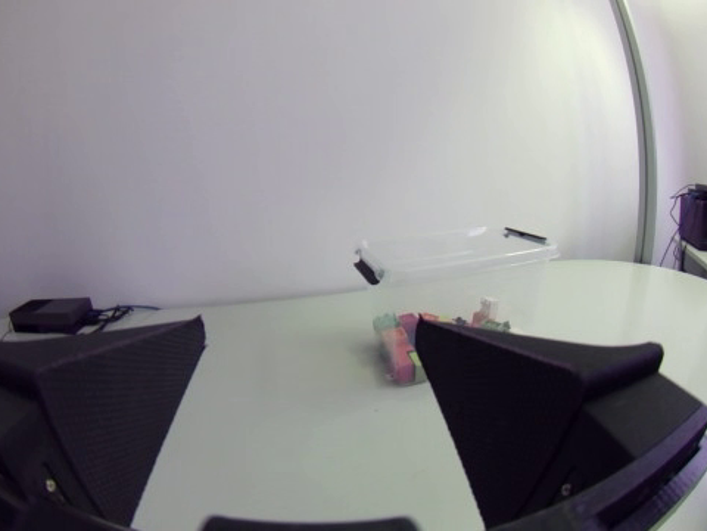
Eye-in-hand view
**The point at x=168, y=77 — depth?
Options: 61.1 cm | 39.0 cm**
61.1 cm

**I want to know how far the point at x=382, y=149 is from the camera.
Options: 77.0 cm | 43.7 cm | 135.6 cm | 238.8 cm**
77.0 cm

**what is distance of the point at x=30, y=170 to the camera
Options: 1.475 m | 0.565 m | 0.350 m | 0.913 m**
0.565 m

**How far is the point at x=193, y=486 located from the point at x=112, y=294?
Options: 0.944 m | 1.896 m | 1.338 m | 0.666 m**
0.666 m

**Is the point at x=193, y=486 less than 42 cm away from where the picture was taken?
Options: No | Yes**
Yes

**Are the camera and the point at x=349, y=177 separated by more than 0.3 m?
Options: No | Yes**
Yes

